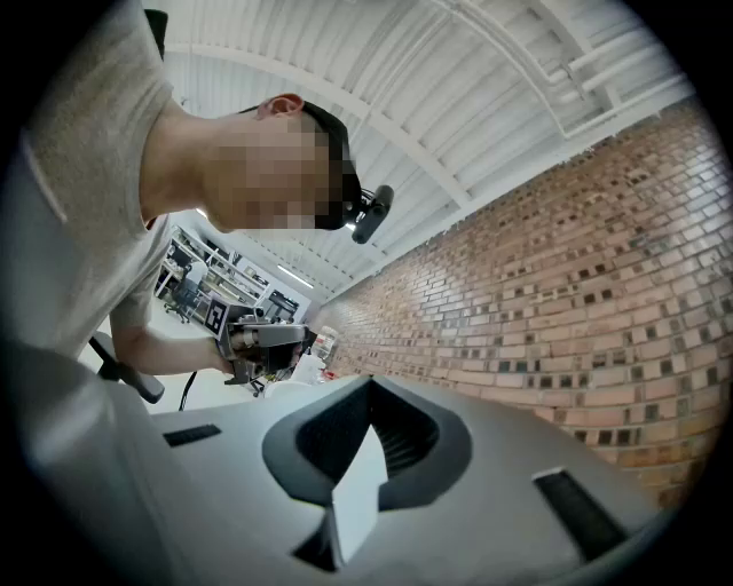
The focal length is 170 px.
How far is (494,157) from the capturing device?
115.3 cm

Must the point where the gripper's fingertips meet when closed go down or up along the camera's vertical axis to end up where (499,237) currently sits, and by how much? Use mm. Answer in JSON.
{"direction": "up", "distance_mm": 396}

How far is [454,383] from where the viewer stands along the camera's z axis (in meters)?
0.712

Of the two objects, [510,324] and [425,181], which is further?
[425,181]

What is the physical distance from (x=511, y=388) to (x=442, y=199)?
1981 mm

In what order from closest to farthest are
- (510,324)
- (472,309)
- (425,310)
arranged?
(510,324), (472,309), (425,310)

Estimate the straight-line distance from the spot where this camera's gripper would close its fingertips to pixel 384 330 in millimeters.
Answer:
1519

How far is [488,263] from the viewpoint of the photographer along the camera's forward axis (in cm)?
93.1

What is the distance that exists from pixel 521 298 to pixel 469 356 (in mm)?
370

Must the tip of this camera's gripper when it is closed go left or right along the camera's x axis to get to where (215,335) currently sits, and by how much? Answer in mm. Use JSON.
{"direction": "left", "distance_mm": 243}

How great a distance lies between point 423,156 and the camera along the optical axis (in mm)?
1397

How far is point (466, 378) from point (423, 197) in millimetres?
1965

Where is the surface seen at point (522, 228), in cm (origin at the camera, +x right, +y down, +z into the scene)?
(92.7, -37.1, 79.7)

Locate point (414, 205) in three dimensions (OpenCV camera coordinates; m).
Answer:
(0.590, -1.086, 2.043)

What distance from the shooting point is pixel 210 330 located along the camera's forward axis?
0.226 meters

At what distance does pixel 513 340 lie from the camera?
585 mm

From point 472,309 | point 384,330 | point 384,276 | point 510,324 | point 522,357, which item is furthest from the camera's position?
point 384,276

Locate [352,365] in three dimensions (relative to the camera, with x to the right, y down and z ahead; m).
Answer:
(-0.163, 0.784, 1.705)

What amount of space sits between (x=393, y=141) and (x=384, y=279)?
5.328 ft

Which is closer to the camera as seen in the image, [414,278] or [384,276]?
[414,278]

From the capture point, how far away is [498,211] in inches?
41.59

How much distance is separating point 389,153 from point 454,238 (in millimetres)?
1175

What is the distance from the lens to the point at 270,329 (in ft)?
0.820

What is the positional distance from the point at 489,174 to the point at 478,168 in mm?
129

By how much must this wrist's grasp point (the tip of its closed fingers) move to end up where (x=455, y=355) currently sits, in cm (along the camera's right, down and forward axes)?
(45.5, 28.1, 69.4)

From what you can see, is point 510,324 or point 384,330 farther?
point 384,330

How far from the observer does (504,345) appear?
0.610m
